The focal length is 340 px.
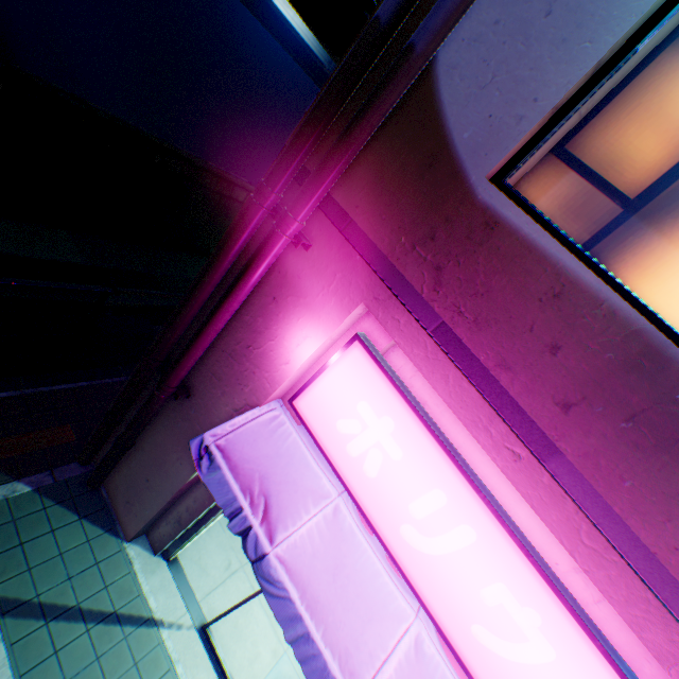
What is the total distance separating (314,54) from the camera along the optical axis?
1620 cm

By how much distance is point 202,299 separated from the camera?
3750 mm

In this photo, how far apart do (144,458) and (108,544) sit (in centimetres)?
149

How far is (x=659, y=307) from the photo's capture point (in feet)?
8.45

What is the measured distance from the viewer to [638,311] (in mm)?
2244

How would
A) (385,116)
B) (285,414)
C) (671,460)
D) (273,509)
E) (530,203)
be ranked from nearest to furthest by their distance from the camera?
(671,460) < (385,116) < (530,203) < (273,509) < (285,414)

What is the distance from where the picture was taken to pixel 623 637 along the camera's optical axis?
269cm

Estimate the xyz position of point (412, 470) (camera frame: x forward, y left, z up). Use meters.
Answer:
(3.02, -0.65, -1.17)

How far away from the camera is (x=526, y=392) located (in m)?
2.48

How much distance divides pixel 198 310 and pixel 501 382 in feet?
10.4

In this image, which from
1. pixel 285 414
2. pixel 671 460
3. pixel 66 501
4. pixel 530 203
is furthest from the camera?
pixel 66 501

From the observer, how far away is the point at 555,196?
2.87 m

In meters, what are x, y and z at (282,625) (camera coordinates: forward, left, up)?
(2.98, 0.50, -2.51)

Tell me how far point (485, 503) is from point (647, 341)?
163 centimetres

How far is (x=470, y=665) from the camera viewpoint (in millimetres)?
2834

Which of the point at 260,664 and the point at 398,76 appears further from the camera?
the point at 260,664

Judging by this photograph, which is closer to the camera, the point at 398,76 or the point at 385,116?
the point at 398,76

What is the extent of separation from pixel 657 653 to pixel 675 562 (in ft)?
2.04

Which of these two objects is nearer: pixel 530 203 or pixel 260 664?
pixel 530 203

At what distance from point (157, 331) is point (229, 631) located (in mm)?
6210

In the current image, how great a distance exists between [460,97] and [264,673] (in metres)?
7.89

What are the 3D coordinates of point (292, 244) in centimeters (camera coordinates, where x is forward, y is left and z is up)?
(348, 48, 97)

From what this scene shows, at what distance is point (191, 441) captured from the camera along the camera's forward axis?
3.43m
